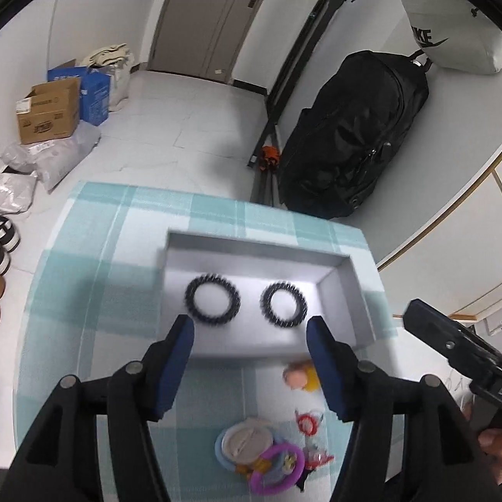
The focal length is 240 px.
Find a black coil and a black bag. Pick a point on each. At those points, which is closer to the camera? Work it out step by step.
Black coil: at (209, 277), depth ≈ 22.7 cm
Black bag: at (344, 140), depth ≈ 37.1 cm
Depths: 22.7 < 37.1
Closer to the camera: black coil
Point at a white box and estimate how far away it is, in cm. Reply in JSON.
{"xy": [327, 281], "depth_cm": 26.0}
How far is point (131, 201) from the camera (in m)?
0.252
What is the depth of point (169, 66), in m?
1.591
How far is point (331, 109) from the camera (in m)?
0.388
